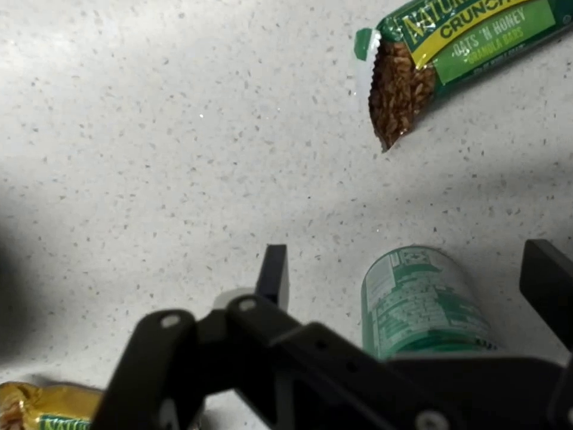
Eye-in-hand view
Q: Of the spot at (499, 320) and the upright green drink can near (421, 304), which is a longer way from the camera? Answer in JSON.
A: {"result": "spot at (499, 320)"}
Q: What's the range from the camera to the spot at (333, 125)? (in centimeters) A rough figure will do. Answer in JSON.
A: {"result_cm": 22}
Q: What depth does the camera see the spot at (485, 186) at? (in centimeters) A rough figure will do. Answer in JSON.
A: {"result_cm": 21}
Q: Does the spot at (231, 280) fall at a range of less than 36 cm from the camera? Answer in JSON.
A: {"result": true}
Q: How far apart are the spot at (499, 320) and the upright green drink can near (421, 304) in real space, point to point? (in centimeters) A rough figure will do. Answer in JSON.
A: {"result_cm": 9}
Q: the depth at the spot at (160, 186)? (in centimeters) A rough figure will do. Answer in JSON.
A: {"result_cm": 24}
